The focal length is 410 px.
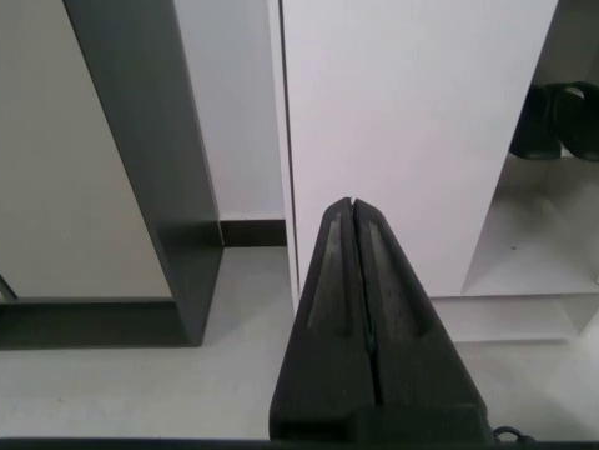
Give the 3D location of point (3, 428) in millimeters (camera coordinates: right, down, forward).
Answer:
(-415, 285, 585)

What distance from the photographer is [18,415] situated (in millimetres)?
598

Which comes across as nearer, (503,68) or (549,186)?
(503,68)

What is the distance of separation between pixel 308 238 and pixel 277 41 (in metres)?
0.22

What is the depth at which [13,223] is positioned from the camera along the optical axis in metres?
0.49

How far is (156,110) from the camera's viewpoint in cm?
51.1

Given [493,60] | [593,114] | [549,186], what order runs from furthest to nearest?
[549,186] → [593,114] → [493,60]

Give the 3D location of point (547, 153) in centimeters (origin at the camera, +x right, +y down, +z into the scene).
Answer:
(28.5, -8.2, 45.3)

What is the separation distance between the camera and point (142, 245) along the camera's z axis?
51.4 centimetres

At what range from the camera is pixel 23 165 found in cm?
44.2

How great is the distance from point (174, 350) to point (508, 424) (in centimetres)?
51.4

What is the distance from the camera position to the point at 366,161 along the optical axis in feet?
1.38

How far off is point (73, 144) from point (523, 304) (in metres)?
0.69

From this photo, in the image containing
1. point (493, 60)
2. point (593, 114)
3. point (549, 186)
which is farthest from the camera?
point (549, 186)

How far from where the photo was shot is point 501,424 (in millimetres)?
555

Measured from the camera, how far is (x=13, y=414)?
1.962 feet

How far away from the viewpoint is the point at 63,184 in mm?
456

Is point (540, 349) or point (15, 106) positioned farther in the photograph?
point (540, 349)

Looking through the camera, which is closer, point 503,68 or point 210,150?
point 503,68

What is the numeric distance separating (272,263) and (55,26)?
0.52m

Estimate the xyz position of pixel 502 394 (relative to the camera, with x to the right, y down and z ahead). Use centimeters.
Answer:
(30.2, 25.2, 58.6)

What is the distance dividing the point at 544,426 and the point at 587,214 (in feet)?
1.03

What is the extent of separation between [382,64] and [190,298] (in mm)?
430
